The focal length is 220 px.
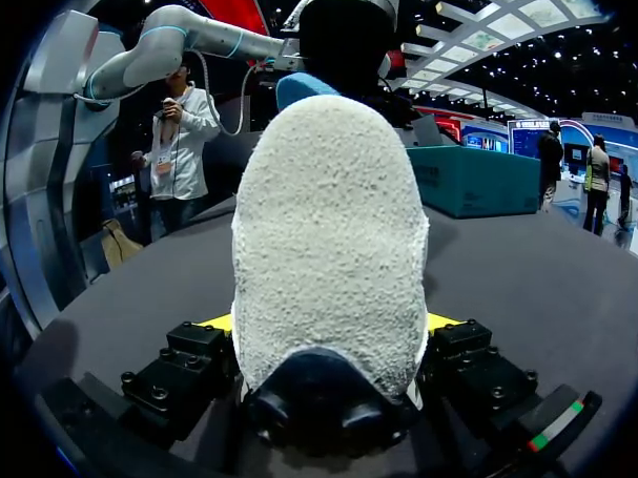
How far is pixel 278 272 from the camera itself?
0.203 ft

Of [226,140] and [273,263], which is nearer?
[273,263]

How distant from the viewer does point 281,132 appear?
0.065 meters

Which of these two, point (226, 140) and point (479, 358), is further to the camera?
point (226, 140)

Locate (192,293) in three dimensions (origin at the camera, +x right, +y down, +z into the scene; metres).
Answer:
(-0.131, 0.057, 0.200)

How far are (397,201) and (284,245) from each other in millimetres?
36

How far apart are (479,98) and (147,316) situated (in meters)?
8.048

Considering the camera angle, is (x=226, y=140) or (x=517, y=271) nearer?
(x=517, y=271)

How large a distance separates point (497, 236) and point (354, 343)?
34.8 centimetres

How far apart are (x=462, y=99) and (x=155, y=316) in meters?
7.723

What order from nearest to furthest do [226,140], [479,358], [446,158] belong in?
[479,358], [446,158], [226,140]

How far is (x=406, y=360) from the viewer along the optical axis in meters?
0.059

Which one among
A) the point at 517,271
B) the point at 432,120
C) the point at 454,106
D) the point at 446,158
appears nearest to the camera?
the point at 517,271

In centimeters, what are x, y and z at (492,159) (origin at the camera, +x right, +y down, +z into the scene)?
(34.3, -15.7, 32.2)

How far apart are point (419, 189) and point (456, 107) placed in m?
6.912

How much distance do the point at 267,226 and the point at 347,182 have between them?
0.087 ft

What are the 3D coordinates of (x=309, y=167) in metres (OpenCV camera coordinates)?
(-0.003, -0.021, 0.064)

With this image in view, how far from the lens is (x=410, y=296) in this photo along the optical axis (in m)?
0.060

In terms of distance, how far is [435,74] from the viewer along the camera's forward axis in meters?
4.565

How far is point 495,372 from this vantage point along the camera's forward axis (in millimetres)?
42

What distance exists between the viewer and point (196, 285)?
217 millimetres

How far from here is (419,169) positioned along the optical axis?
0.508 m

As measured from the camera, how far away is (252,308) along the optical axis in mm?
63
